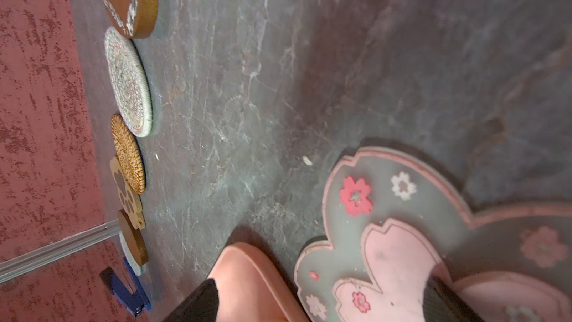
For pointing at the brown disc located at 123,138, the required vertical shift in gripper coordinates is down.
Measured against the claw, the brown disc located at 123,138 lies left.
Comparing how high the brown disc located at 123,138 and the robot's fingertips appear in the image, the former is higher.
